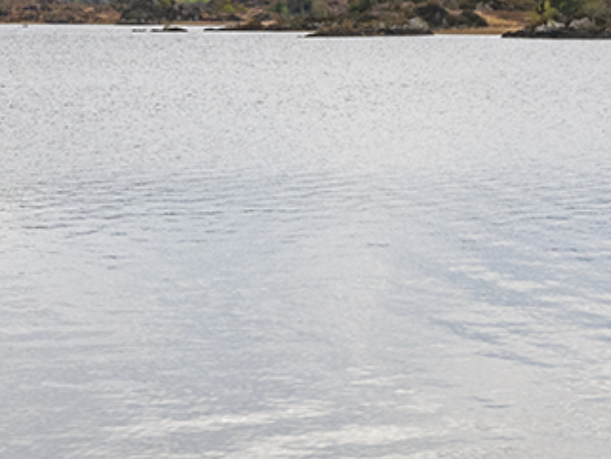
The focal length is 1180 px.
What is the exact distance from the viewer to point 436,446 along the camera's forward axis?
10972 mm

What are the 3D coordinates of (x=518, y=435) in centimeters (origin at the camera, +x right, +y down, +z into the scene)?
(203, 195, 1117)

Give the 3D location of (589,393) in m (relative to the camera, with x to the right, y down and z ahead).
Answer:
(2.97, 1.71, 12.22)

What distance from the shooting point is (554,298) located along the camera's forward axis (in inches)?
644

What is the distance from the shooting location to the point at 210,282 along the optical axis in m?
17.8

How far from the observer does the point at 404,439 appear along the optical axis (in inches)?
440

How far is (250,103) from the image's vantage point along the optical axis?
54.7 metres

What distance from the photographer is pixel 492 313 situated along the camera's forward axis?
15701 mm

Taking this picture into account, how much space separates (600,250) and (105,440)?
433 inches

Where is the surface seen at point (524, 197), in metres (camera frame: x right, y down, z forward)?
(4.90, -0.72, 26.06)

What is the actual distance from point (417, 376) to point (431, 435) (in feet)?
6.26

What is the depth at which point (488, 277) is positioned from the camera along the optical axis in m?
17.9

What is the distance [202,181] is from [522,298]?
1359 centimetres

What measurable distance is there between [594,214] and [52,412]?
46.9 feet

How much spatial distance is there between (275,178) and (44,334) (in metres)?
14.8

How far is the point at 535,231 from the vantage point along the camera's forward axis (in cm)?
2170

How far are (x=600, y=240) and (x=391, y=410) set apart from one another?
9.77 meters

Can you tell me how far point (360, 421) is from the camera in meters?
11.7
